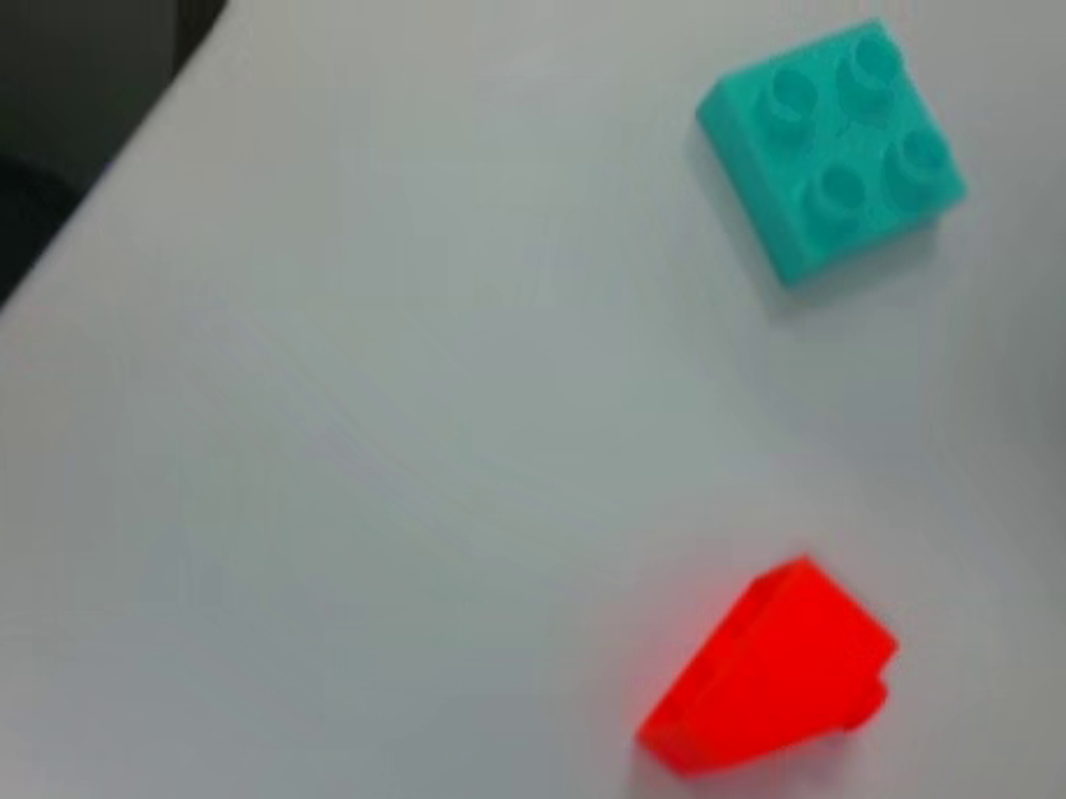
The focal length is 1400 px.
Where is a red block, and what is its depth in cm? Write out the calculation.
Pixel: (765, 668)
Edge pixels: (715, 771), (852, 599)
Span in the image = √((852 − 715)² + (771 − 599)²) = 220 px
Actual span ≈ 3.1 cm
Distance from the camera = focal length × actual span ÷ span in the image = 1400 × 3.1 ÷ 220 = 19.7 cm
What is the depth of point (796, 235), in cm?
21.2
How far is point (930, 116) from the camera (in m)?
0.23
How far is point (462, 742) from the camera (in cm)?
19.3
